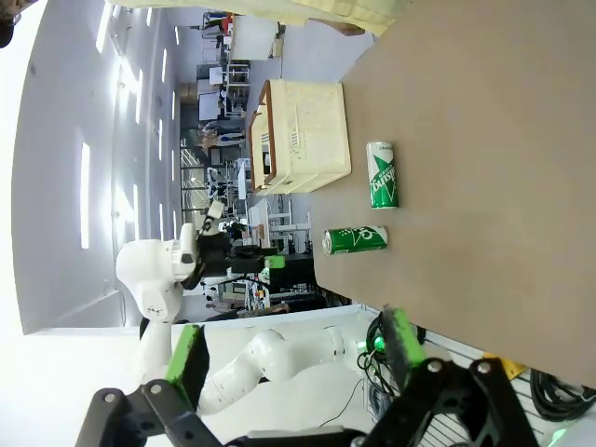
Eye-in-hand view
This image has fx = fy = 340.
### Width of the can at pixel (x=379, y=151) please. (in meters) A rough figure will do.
About 0.05 meters

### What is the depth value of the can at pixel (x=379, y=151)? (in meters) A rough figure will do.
About 0.62 meters

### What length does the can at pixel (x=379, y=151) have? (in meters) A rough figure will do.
About 0.13 meters

